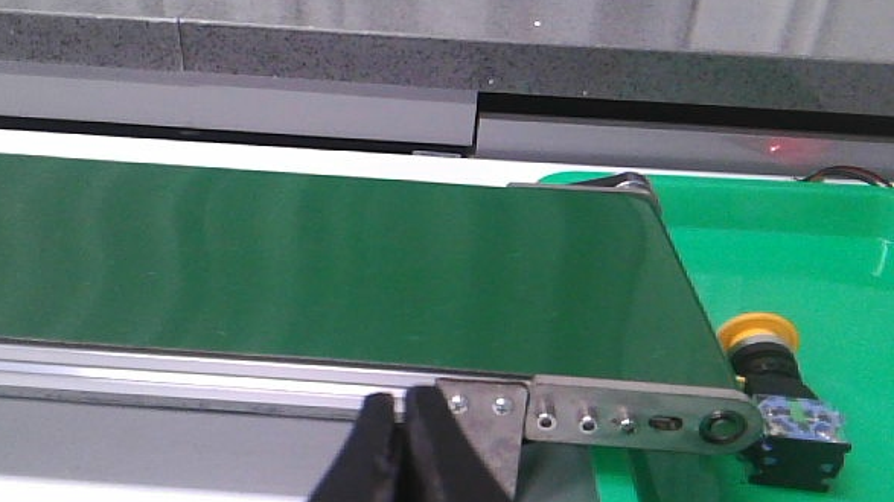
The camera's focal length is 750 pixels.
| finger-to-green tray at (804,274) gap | 16.3 in. |
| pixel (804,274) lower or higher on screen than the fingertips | Higher. |
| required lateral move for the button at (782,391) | Right. |
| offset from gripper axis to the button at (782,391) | Right by 6.1 in; down by 3.9 in. |
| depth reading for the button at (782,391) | 12.6 in. |
